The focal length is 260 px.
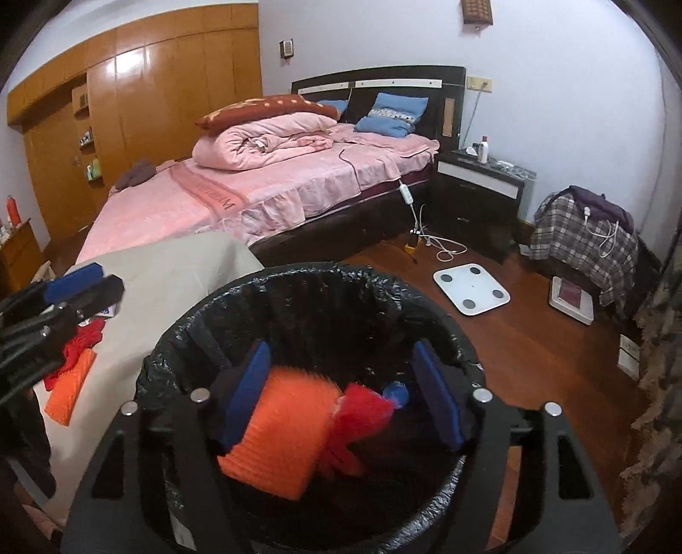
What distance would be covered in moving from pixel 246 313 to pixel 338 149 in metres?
1.223

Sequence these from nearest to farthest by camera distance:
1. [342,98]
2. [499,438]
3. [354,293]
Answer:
[499,438] → [354,293] → [342,98]

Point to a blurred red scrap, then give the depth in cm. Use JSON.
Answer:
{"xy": [358, 419], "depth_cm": 27.6}

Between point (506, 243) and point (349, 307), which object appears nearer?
point (349, 307)

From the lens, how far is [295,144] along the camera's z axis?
118.1 centimetres

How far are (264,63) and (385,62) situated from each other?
2041 mm

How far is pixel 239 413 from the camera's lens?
0.072m

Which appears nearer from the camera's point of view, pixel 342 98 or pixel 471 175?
pixel 471 175

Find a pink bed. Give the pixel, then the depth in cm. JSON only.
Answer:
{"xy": [264, 187], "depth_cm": 89.4}

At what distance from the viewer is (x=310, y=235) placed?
105.0cm

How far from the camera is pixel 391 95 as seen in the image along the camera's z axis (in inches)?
56.74

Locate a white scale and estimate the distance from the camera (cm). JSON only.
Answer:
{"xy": [471, 289], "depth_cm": 103.7}

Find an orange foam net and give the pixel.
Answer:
(281, 434)

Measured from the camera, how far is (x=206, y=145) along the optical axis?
1.073 metres

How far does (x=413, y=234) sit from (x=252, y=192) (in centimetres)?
83.7

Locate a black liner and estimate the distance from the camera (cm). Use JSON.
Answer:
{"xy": [323, 277], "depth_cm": 32.8}

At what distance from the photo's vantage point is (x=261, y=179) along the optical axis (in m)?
0.957

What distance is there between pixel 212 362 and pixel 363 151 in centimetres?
126.1

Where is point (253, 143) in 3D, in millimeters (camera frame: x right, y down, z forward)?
(-412, -634, 1049)

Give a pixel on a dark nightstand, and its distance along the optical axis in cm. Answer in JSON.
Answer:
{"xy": [477, 191], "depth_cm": 111.0}

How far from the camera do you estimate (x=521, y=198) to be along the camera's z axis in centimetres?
94.6

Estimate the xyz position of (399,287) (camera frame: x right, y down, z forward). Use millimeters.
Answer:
(66, 9, 298)

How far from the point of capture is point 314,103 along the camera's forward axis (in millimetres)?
1131
